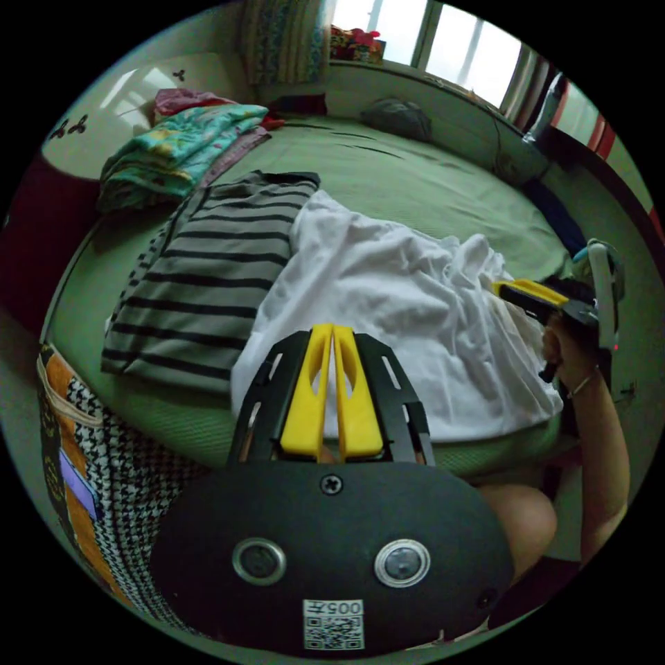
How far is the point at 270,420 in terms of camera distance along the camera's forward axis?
6.9 centimetres

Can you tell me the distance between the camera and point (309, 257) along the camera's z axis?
9.75 inches

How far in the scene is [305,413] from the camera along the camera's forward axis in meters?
0.073

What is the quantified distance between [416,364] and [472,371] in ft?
0.341

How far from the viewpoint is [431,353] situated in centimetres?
27.3

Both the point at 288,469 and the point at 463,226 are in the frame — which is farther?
the point at 463,226

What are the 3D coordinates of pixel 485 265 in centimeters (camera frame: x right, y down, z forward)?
(31.2, -15.0, 31.8)

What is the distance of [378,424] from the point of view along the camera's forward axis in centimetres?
7.1

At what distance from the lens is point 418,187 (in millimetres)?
441

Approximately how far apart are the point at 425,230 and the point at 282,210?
0.294 meters

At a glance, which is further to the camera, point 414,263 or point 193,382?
point 414,263

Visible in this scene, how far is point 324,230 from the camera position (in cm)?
25.3

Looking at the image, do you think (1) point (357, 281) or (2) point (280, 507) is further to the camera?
(1) point (357, 281)

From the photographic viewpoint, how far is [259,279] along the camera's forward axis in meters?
0.231

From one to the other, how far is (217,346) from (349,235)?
0.258 m

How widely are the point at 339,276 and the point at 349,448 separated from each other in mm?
258

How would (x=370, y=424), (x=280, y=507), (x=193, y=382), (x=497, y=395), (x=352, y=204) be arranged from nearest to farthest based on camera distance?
(x=280, y=507), (x=370, y=424), (x=193, y=382), (x=497, y=395), (x=352, y=204)

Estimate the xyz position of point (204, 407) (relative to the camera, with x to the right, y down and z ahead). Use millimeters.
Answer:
(-177, 94, 217)

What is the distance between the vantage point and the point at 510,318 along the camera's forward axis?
0.311 m

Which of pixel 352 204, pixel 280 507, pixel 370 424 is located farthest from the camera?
pixel 352 204

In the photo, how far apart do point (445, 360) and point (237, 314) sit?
0.301 metres

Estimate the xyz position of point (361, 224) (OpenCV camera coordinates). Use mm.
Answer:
(43, -188, 292)

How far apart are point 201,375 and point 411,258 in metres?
0.364
